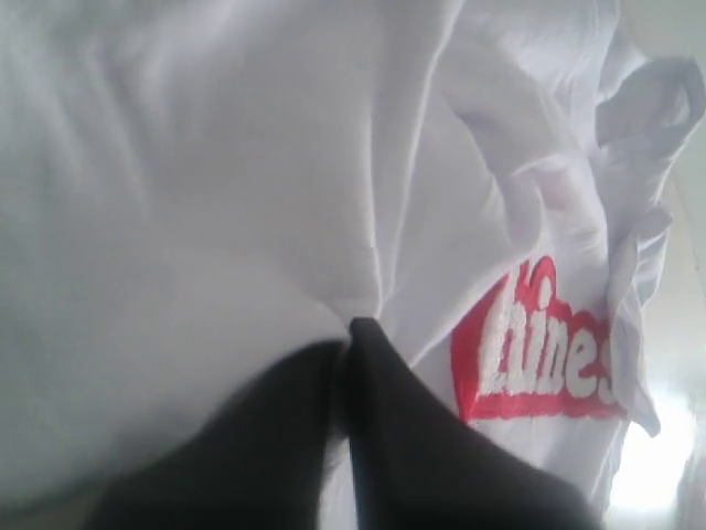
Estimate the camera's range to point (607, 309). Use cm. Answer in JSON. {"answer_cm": 35.2}
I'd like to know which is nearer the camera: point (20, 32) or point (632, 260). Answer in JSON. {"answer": "point (20, 32)"}
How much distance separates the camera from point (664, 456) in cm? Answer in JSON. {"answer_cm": 68.0}
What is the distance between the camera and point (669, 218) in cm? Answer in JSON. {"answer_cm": 34.7}
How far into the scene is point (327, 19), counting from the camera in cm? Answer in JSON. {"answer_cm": 13.8}
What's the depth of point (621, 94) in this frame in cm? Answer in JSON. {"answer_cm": 33.0}
